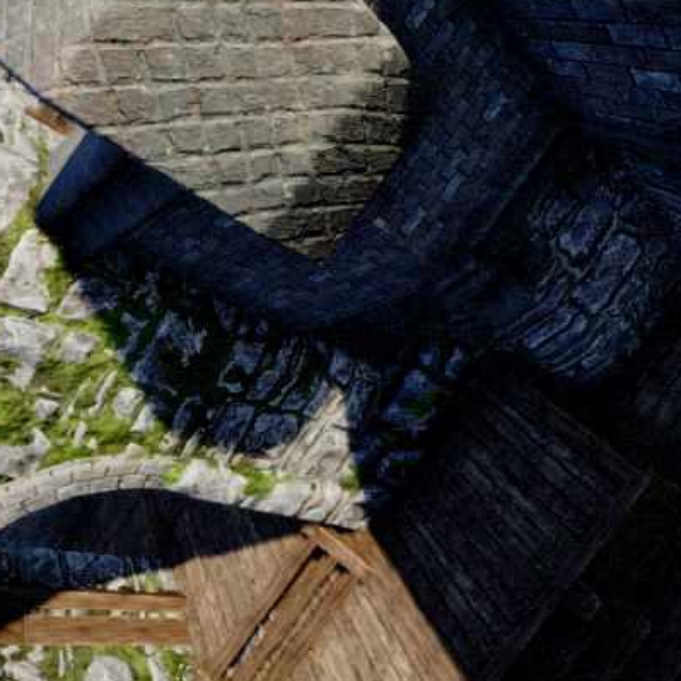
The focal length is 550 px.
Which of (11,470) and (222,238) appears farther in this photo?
(11,470)

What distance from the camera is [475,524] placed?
20.6 feet

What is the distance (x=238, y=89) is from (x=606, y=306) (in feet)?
18.7

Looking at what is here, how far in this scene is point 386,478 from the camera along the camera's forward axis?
7.05 metres

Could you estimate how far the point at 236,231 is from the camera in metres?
4.44

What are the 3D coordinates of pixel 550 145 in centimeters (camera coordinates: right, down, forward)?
(181, -167, 437)

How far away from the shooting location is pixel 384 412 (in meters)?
6.89

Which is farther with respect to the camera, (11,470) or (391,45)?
(11,470)

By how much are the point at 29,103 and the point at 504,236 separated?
641 centimetres

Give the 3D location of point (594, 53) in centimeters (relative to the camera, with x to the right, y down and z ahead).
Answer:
(164, -185, 322)

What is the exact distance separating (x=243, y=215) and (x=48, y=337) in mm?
2609

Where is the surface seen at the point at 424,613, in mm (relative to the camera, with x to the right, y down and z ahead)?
(1005, 3115, 6380)

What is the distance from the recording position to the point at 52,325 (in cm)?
484

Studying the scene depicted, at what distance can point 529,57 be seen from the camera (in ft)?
12.6

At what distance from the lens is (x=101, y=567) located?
8.69 metres

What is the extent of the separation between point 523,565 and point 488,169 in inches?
161

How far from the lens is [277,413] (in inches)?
247

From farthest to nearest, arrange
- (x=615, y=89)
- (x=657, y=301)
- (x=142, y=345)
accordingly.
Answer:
(x=657, y=301) > (x=142, y=345) > (x=615, y=89)

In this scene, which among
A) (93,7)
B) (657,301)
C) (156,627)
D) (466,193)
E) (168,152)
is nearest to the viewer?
(93,7)

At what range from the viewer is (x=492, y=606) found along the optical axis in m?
5.80

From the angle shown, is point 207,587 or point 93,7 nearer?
point 93,7

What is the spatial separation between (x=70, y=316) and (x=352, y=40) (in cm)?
331

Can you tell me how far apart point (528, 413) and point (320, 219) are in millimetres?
4017
